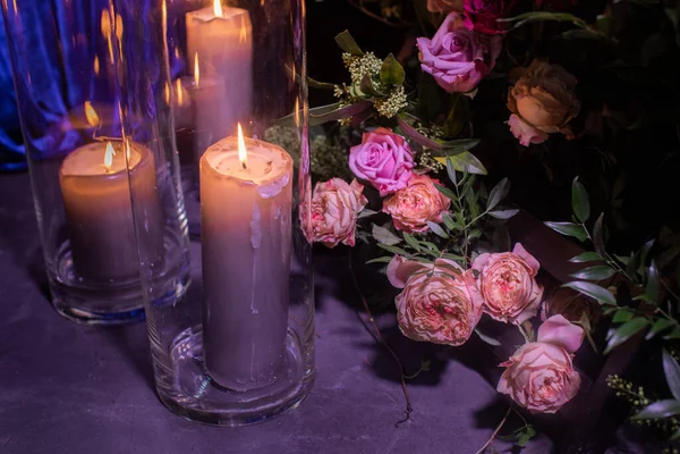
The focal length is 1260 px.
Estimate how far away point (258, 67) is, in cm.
97.7
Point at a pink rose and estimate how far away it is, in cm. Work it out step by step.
Pixel: (544, 368)
Edge pixels: (523, 405), (570, 324)
Span in pixels = sqrt((570 - 523)^2 + (405 - 324)^2) = 94 px
Physical span: about 7.1 cm
Distance = focal length * physical span / span in pixels = 1260 * 7.1 / 94 = 95.2 cm
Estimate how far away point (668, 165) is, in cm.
93.6
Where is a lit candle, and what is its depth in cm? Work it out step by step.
Pixel: (246, 259)
Edge pixels: (239, 125), (244, 388)
Span in pixels = sqrt((244 - 239)^2 + (388 - 125)^2) = 263 px
Physical span: about 19.9 cm
Distance = focal length * physical span / span in pixels = 1260 * 19.9 / 263 = 95.3 cm
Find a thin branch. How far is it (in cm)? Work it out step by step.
Pixel: (382, 342)
Edge pixels: (350, 249), (409, 417)
Span in pixels = sqrt((409 - 350)^2 + (417 - 249)^2) = 178 px
Physical span: about 15.3 cm
Distance = focal length * physical span / span in pixels = 1260 * 15.3 / 178 = 108.3 cm
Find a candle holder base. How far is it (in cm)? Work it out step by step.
Pixel: (229, 402)
Edge pixels: (158, 385), (311, 387)
Span in pixels = sqrt((311 - 158)^2 + (387 - 385)^2) = 153 px
Physical span: about 12.1 cm
Distance = focal length * physical span / span in pixels = 1260 * 12.1 / 153 = 99.6 cm
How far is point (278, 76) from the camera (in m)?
0.971
